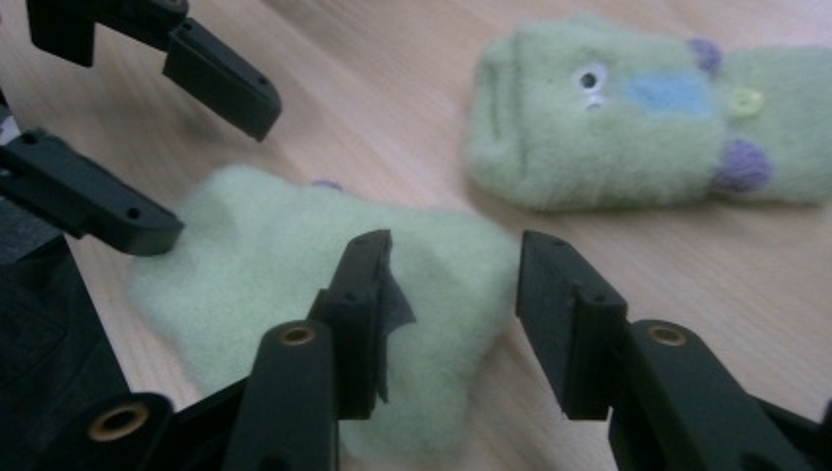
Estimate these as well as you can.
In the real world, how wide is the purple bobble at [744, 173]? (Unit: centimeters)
around 1.3 centimeters
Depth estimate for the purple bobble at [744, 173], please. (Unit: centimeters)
around 11.8 centimeters
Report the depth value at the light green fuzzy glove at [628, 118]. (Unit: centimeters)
around 12.3 centimeters
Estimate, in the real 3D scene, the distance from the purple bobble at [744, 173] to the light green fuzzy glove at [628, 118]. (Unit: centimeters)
around 3.5 centimeters
